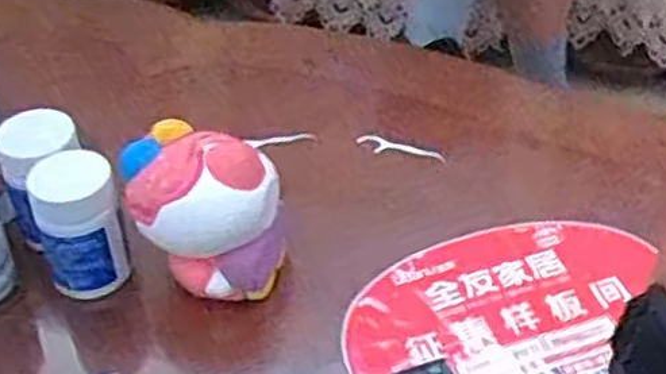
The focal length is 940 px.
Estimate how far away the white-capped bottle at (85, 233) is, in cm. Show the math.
Edge pixels: (64, 151), (94, 300)
Physical size ≈ 10.0 cm
Apparent size = √((94 − 64)² + (300 − 151)²) = 152 px
Depth = focal length × physical size ÷ apparent size = 940 × 10.0 ÷ 152 = 61.8 cm
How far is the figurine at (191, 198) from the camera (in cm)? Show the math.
Edge pixels: (204, 131), (204, 298)
Physical size ≈ 11.0 cm
Apparent size = 298 − 131 = 167 px
Depth = focal length × physical size ÷ apparent size = 940 × 11.0 ÷ 167 = 61.9 cm
